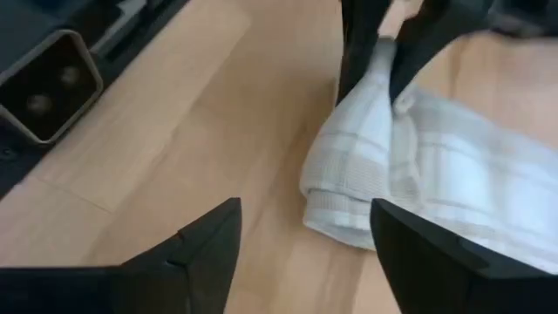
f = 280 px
Would you need to slide right to line up with the cloth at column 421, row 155? -> yep
Forward distance along the gripper's pointing direction, fingertips to the cloth? In centimeters, please. -> 10.6 centimetres.
